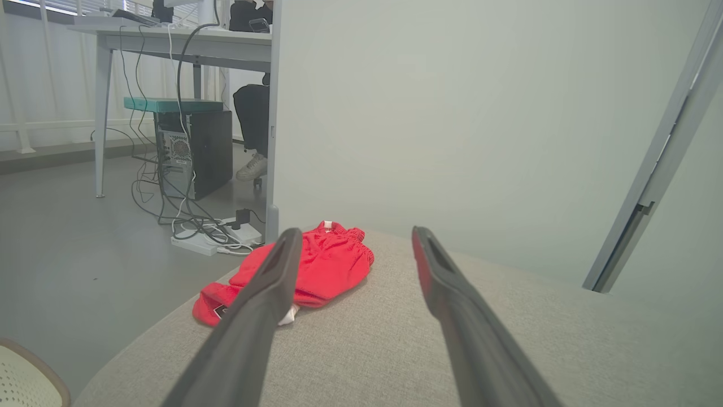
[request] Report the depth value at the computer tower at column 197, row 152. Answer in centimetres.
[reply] 154.8
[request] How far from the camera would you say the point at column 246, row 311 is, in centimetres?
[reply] 7.1
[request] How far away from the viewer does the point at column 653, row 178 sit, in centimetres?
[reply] 63.0
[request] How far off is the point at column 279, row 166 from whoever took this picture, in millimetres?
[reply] 954
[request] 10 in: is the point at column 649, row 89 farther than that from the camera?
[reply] yes
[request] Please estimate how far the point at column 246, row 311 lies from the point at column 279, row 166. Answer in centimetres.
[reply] 92.6
